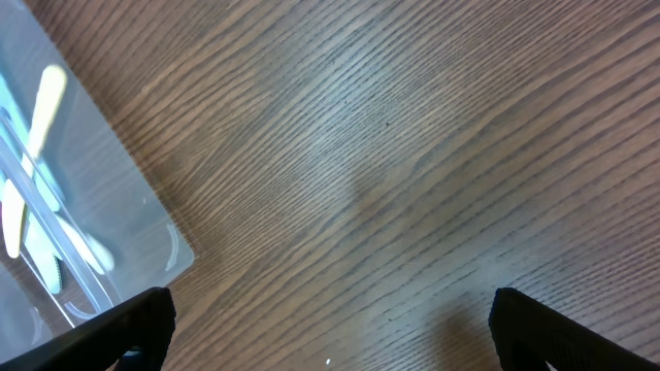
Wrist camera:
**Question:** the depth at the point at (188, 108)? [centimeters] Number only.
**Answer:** 25.6

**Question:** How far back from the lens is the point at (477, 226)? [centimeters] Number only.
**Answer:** 22.2

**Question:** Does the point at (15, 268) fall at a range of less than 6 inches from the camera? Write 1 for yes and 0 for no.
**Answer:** 0

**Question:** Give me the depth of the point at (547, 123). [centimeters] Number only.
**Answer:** 20.4

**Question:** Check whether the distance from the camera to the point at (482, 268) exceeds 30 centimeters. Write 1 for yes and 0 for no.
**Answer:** 0

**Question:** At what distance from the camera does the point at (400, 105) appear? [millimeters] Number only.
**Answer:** 222

